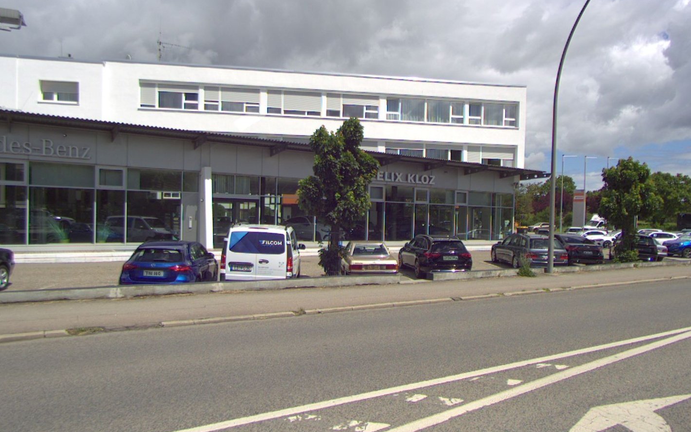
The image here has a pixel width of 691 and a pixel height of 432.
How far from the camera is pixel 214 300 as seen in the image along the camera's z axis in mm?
8529

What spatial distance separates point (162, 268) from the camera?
1066 cm

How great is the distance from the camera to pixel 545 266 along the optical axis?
54.5ft

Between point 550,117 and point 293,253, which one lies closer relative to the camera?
point 293,253

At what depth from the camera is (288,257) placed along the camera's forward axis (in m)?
11.9

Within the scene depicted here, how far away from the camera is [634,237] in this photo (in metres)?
24.1

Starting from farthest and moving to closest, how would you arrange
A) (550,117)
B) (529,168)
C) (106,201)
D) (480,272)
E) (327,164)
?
(529,168)
(106,201)
(550,117)
(480,272)
(327,164)

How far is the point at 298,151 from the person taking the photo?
24.9m

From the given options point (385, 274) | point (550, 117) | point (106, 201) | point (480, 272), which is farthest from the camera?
point (106, 201)

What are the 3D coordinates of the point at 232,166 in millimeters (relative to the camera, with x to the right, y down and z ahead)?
(-5414, -2265, 22853)

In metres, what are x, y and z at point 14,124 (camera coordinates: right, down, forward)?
(-12.60, -3.34, 17.83)

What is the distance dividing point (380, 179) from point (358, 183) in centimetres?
1449

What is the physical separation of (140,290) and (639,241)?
2450 cm

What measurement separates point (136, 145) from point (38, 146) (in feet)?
12.0

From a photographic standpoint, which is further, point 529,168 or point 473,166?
point 529,168

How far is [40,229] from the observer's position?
18.6 metres

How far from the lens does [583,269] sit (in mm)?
17184

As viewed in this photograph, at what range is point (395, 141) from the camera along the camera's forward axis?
33.1 meters

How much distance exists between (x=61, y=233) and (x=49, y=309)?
551 inches

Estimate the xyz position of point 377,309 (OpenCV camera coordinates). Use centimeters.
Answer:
(57, 159, 855)

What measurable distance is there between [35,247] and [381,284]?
565 inches

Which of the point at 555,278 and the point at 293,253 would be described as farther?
the point at 555,278

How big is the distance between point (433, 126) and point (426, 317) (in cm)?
2683
